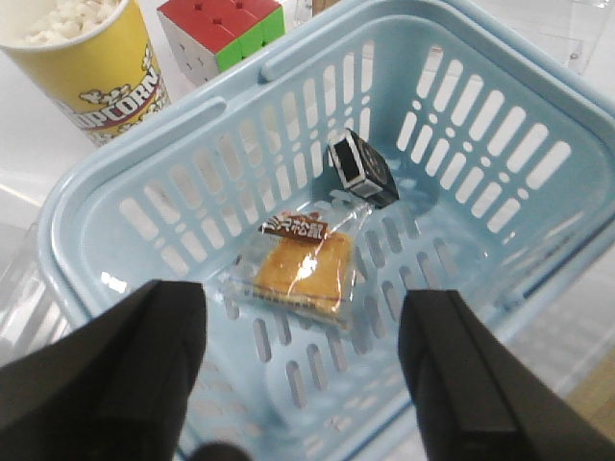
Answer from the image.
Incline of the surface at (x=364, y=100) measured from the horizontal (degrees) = 86
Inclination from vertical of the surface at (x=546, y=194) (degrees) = 4
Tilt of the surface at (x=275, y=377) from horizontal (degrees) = 2
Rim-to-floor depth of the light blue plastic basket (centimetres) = 18
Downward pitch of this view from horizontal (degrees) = 67
